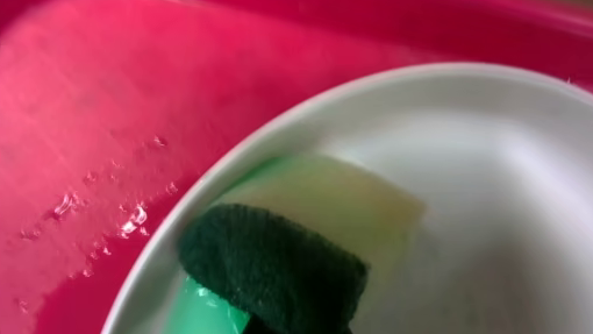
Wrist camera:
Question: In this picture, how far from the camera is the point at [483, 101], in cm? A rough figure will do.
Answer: about 11 cm

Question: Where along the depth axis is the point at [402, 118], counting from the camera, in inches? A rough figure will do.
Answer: about 4 in

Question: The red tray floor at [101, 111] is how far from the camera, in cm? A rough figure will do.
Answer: about 10 cm

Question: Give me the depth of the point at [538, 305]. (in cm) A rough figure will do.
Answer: about 11 cm

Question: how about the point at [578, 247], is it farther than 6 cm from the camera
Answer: yes

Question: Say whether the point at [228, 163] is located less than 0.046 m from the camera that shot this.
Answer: no

